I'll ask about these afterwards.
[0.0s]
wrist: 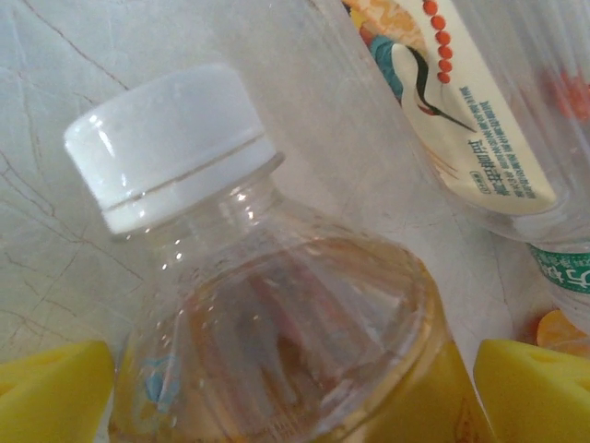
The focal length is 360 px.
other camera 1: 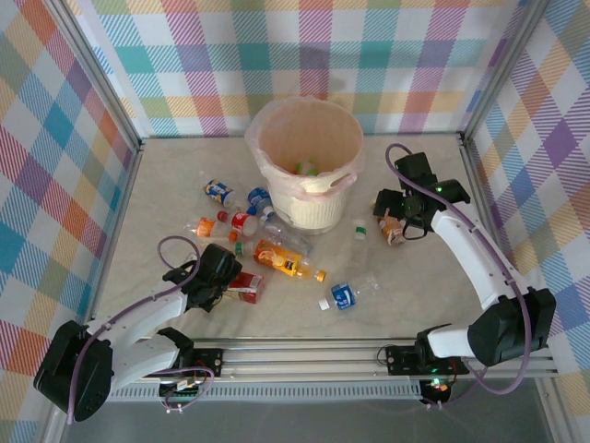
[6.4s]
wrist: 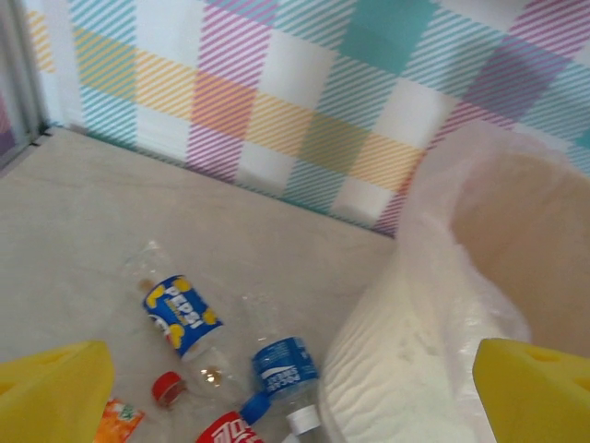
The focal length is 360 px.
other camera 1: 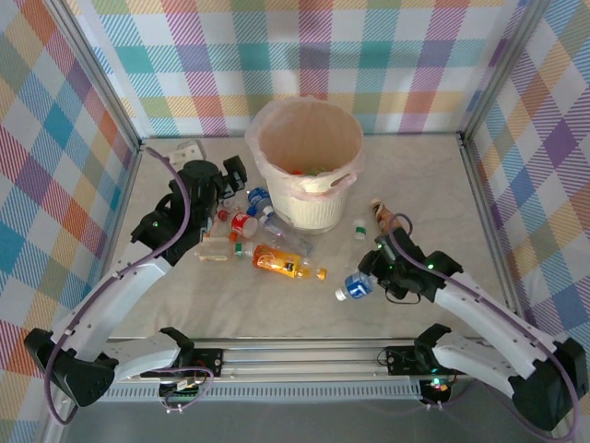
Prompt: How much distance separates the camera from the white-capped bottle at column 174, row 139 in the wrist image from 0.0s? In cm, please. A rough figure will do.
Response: From where the picture was taken, the white-capped bottle at column 174, row 139 in the wrist image from 0.0s is about 9cm away.

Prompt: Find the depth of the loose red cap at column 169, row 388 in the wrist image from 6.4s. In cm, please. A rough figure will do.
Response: The z-distance from the camera to the loose red cap at column 169, row 388 in the wrist image from 6.4s is 36cm.

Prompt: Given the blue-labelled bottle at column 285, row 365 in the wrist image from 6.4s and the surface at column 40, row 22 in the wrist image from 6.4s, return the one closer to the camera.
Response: The nearer to the camera, of the blue-labelled bottle at column 285, row 365 in the wrist image from 6.4s and the surface at column 40, row 22 in the wrist image from 6.4s, is the blue-labelled bottle at column 285, row 365 in the wrist image from 6.4s.

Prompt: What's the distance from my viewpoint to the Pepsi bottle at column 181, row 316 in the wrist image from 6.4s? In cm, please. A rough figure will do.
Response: Seen from the camera, the Pepsi bottle at column 181, row 316 in the wrist image from 6.4s lies at a depth of 38cm.

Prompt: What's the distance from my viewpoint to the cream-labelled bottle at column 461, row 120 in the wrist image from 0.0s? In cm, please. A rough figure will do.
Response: The cream-labelled bottle at column 461, row 120 in the wrist image from 0.0s appears at a camera distance of 8cm.

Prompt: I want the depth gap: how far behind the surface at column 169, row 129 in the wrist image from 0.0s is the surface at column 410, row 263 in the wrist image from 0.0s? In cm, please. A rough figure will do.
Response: Behind the surface at column 169, row 129 in the wrist image from 0.0s, at a greater camera distance, sits the surface at column 410, row 263 in the wrist image from 0.0s, by 3cm.

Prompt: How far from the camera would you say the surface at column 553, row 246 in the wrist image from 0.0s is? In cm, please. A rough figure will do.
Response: Relative to the camera, the surface at column 553, row 246 in the wrist image from 0.0s sits at a depth of 10cm.

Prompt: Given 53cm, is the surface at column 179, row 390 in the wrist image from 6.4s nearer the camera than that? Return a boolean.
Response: true

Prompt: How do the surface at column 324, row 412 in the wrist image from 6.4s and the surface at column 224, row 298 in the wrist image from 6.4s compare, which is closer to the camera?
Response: Of the surface at column 324, row 412 in the wrist image from 6.4s and the surface at column 224, row 298 in the wrist image from 6.4s, nearest the camera position is the surface at column 324, row 412 in the wrist image from 6.4s.

